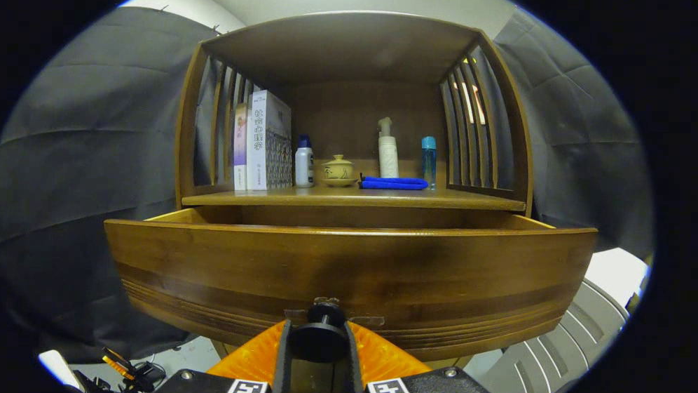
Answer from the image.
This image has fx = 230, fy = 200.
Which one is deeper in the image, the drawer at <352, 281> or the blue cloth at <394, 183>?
blue cloth
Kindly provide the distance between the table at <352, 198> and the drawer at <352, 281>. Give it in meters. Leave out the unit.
0.150
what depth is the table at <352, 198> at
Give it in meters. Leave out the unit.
0.280
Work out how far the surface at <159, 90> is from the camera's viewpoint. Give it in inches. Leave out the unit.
25.3
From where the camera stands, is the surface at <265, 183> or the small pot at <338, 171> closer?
surface at <265, 183>
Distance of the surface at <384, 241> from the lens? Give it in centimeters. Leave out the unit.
13.8
